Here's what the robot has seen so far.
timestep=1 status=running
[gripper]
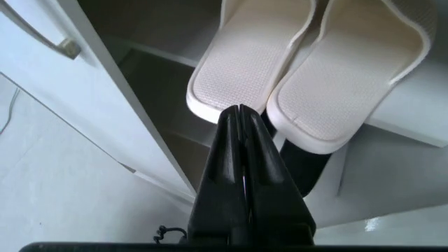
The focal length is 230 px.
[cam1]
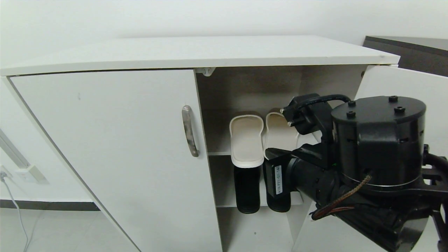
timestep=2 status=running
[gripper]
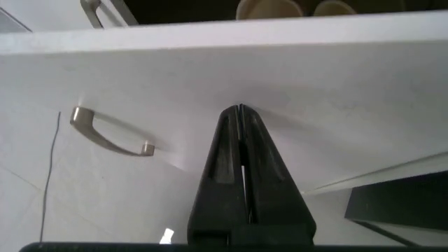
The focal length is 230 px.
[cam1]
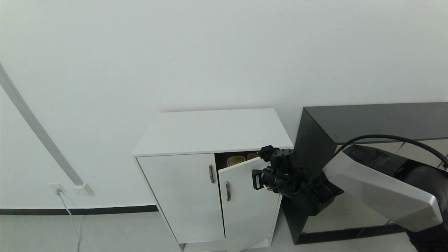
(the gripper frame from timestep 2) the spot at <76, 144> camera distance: 101.5 cm.
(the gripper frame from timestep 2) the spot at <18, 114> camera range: 113.9 cm.
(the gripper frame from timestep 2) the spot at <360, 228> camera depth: 82.7 cm.
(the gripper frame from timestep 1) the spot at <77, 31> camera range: 23.1 cm.
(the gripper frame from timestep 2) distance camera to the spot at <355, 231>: 82.8 cm.
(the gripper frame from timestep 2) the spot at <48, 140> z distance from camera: 105.3 cm.
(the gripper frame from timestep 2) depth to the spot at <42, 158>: 103.0 cm.
